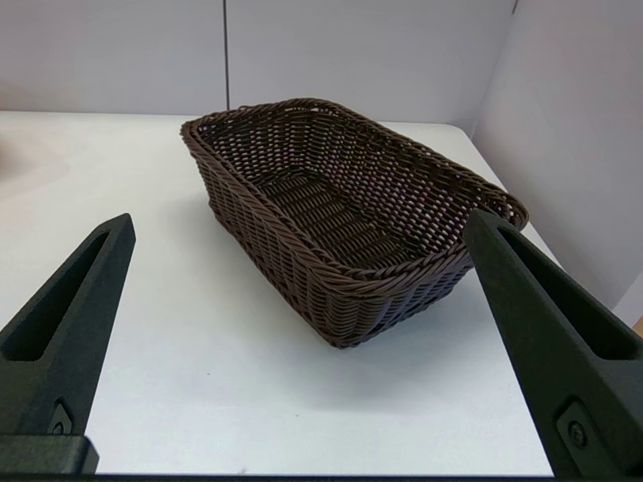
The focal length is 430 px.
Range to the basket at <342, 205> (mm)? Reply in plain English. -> It's about 469 mm away.
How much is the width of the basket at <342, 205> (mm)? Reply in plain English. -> I'd estimate 190 mm.
